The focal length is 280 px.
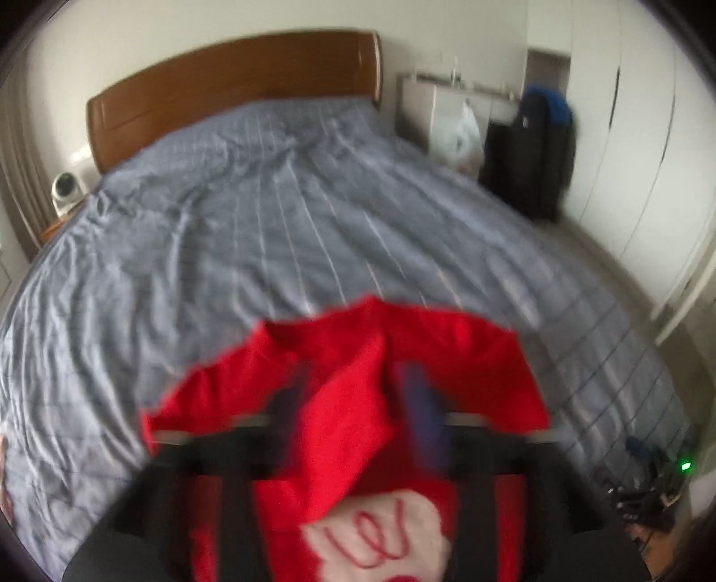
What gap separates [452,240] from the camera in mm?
455

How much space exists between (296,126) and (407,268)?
0.989 m

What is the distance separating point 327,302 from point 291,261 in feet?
0.358

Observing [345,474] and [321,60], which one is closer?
[345,474]

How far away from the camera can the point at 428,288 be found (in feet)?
1.227

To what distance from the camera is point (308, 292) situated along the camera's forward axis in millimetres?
370

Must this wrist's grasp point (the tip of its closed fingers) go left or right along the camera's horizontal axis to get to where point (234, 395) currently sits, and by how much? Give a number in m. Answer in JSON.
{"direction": "left", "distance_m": 0.128}

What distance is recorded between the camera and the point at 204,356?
29.6 cm

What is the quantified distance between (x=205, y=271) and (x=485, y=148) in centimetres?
171.2

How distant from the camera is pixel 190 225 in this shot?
0.508 m

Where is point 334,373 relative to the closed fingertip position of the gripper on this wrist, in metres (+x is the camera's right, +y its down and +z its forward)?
(-0.021, 0.045, 0.151)

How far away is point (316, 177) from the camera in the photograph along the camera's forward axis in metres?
0.669

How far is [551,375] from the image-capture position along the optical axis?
0.276 m

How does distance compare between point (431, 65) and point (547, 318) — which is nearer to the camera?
point (547, 318)

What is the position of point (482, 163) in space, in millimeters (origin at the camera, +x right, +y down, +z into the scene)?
(800, -842, 1478)

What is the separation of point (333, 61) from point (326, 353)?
5.376 ft

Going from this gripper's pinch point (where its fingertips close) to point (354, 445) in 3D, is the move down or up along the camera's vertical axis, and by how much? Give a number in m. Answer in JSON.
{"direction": "down", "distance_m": 0.091}

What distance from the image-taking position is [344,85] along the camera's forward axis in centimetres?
126.8

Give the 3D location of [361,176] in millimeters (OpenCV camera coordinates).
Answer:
(15, -313, 676)

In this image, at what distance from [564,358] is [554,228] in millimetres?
1828

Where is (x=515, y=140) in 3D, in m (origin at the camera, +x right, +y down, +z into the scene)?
(0.987, -0.962, 1.301)

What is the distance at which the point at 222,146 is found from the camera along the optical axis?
91.3cm

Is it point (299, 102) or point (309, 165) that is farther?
point (299, 102)

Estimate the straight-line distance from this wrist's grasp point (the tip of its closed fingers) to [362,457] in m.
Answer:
0.122

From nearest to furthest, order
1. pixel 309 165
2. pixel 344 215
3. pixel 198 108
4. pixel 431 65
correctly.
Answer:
pixel 344 215 → pixel 309 165 → pixel 198 108 → pixel 431 65

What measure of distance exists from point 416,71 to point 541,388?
1.981 m

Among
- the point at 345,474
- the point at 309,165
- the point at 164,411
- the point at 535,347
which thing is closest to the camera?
the point at 345,474
